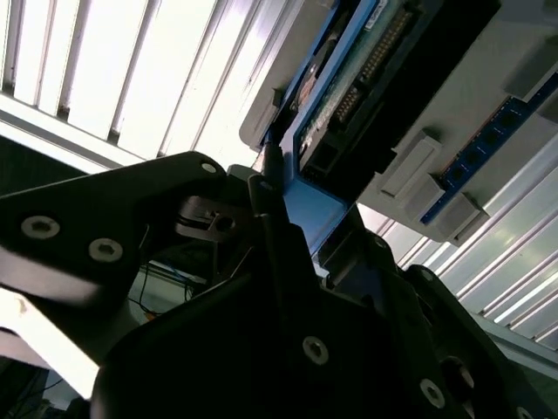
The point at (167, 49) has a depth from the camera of 23.8 centimeters.
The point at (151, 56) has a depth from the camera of 24.1 centimeters.
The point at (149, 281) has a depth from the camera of 129.3 centimeters.
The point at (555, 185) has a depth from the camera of 28.1 centimeters.
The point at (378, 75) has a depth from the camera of 10.2 centimeters.
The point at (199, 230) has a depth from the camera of 10.6 centimeters.
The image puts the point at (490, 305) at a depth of 35.8 centimeters.
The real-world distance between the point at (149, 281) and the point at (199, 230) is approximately 130.1 centimeters.
